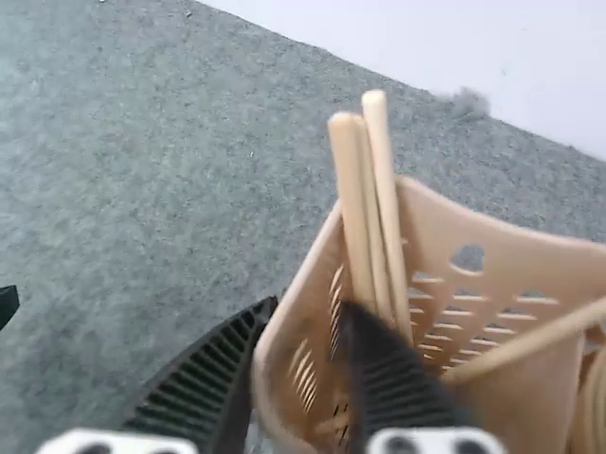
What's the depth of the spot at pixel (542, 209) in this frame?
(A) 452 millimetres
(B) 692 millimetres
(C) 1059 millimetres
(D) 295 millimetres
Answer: D
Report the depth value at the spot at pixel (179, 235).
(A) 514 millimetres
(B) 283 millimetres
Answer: B
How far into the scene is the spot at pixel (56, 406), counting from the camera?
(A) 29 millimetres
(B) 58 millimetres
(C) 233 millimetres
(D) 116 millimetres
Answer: C
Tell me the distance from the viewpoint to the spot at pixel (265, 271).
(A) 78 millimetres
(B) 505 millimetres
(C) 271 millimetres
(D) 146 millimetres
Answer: C
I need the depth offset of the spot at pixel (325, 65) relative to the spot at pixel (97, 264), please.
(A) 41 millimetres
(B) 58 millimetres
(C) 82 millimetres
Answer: C
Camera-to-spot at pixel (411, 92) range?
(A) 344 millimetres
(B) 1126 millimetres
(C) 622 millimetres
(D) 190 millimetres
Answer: A
